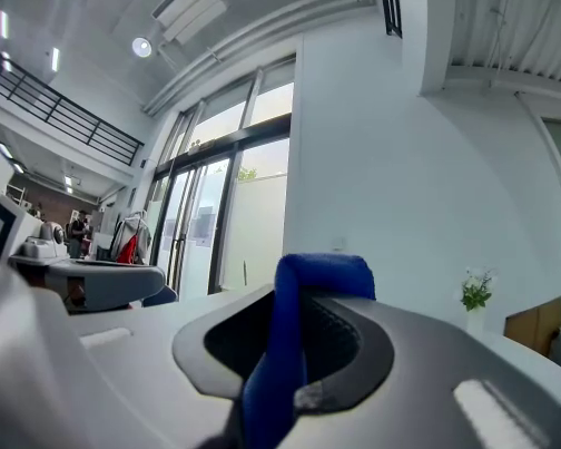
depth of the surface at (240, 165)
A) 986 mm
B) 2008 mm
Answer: B) 2008 mm
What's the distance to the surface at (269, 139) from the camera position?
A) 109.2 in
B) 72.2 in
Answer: B) 72.2 in
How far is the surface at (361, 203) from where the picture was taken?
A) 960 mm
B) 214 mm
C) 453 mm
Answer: A) 960 mm
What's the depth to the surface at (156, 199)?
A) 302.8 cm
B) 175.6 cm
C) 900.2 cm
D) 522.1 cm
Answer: A) 302.8 cm
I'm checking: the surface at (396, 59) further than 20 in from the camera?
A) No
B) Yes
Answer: B) Yes
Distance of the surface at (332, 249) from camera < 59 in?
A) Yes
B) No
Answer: A) Yes
